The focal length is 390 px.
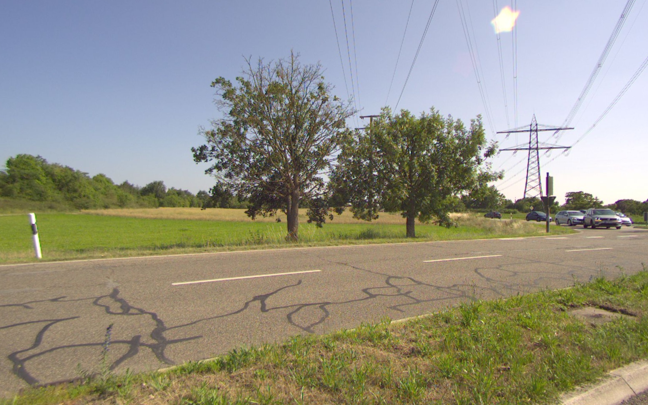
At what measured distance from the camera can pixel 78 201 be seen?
67299mm

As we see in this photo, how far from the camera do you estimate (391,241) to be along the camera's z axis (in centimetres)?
1326

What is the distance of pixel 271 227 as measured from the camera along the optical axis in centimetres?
3200

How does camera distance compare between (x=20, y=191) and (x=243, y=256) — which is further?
(x=20, y=191)

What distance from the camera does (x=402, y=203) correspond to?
16.8 meters

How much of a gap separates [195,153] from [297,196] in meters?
4.37

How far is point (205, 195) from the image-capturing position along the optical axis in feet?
46.5

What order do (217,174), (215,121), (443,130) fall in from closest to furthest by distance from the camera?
(217,174) < (215,121) < (443,130)

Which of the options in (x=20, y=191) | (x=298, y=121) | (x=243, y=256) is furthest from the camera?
(x=20, y=191)

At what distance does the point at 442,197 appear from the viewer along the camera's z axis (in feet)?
70.7

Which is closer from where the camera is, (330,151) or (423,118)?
(330,151)

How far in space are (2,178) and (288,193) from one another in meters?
68.3

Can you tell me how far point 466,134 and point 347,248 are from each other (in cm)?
1057

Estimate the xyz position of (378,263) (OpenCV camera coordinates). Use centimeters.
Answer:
(123, 132, 879)

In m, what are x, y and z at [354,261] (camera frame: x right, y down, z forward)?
(0.68, 1.29, 8.80)

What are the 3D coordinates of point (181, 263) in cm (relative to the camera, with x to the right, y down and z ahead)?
(-305, 125, 813)

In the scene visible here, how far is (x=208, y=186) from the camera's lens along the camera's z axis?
14166mm

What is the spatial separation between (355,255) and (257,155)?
7.77m

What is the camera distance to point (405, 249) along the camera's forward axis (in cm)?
1127

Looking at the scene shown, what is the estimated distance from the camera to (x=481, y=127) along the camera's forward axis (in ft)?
55.9

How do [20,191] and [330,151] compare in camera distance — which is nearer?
[330,151]

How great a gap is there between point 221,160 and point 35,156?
7317 centimetres

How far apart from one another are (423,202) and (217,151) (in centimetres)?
880
